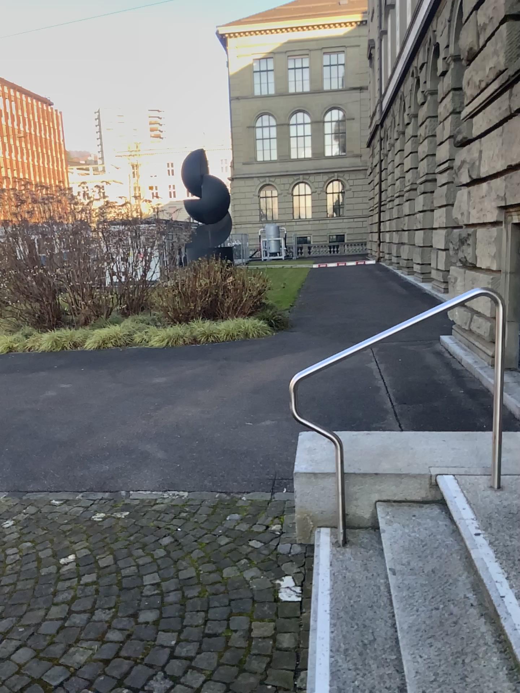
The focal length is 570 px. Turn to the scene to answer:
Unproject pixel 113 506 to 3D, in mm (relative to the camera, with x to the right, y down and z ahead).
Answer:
(-937, 1081, 3711)

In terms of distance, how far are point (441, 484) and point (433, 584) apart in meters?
0.52

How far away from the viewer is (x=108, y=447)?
4715mm

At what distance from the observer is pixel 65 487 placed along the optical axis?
4.07 meters

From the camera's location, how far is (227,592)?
2.71 m

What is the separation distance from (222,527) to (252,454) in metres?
1.15

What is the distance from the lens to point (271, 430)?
4.91m

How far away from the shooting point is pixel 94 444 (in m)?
4.78

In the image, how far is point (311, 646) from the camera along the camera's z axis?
2207 millimetres

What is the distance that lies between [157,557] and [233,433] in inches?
74.5

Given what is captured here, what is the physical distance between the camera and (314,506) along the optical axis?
10.2 feet

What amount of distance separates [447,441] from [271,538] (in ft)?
3.74

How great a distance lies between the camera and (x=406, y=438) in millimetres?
3336

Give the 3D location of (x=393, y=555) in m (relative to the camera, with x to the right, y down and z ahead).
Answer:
(0.58, 0.93, 2.48)

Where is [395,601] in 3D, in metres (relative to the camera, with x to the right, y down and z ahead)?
(0.52, 1.00, 2.19)

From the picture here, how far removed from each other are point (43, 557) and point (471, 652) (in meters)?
2.22

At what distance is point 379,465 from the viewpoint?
3117mm
